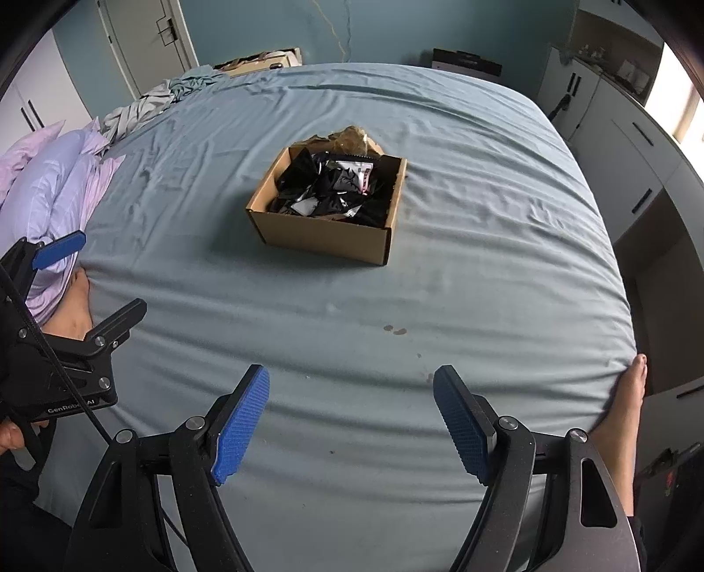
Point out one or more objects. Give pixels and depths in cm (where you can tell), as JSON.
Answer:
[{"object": "blue sheet", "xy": [484, 264], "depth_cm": 33.3}, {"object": "clear brownish bag", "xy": [352, 137]}, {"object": "open cardboard box", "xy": [321, 236], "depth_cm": 31.0}]

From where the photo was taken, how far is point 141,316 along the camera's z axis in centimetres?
14.0

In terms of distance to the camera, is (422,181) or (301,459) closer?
(301,459)

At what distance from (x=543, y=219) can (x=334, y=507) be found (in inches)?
19.95

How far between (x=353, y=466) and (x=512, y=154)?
604 millimetres

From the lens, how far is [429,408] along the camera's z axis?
0.266 m

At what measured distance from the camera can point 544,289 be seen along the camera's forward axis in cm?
31.2

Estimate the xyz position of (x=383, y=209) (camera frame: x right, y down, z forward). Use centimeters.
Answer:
(3.9, -10.9, 32.3)

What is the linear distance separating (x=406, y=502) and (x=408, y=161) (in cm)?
49.2

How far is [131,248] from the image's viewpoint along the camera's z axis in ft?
1.253

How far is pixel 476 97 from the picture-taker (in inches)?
21.80

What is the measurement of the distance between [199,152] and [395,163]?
1.515 ft

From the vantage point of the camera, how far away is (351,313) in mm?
318

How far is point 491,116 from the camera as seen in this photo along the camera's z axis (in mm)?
500

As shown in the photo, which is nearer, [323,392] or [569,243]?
[323,392]

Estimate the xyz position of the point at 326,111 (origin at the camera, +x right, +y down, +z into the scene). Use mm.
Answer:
(-57, -424, 515)

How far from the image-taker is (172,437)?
0.220 ft

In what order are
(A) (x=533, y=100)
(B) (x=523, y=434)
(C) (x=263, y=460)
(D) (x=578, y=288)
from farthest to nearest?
(A) (x=533, y=100), (D) (x=578, y=288), (C) (x=263, y=460), (B) (x=523, y=434)
